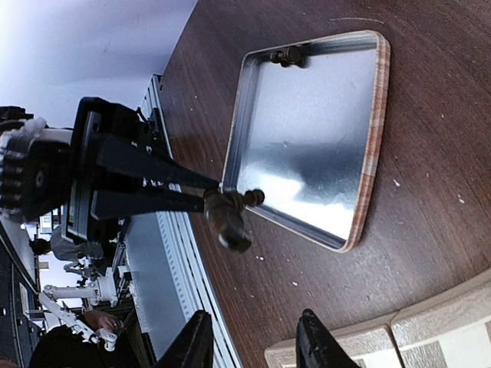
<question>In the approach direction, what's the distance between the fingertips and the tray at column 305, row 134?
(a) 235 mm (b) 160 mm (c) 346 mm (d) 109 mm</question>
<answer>(b)</answer>
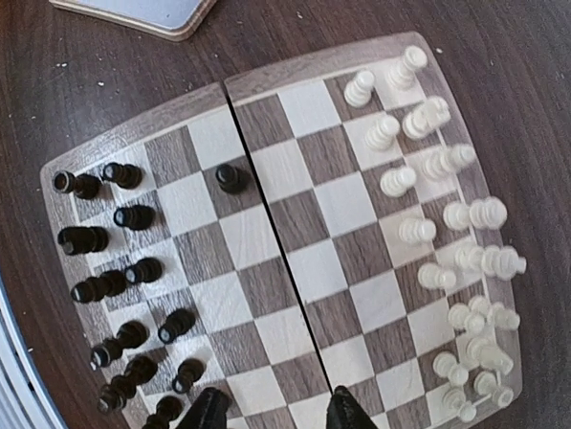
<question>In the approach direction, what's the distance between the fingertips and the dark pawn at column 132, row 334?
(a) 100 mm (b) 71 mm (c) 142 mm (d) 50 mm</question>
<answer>(b)</answer>
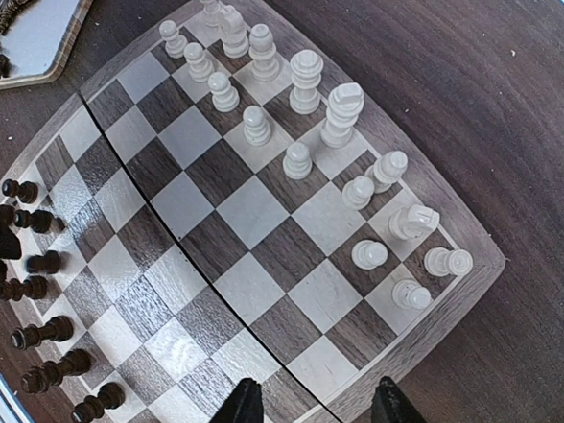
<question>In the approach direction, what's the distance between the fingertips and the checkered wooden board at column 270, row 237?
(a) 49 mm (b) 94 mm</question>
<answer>(b)</answer>
